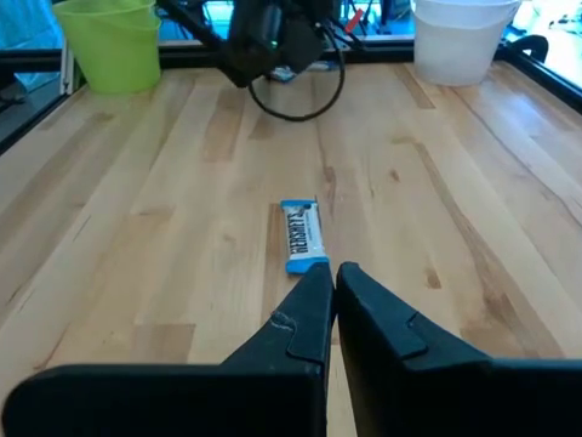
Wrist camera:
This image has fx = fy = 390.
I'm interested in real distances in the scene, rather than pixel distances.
distance between point (327,200) and point (315,29) - 259mm
point (95,255) range from camera - 332mm
range to point (315,29) - 507mm
